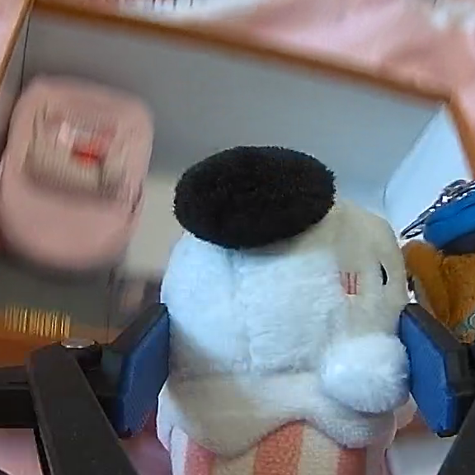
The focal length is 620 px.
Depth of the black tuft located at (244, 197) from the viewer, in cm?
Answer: 13.5 centimeters.
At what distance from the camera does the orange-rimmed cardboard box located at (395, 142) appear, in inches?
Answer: 17.9 inches.
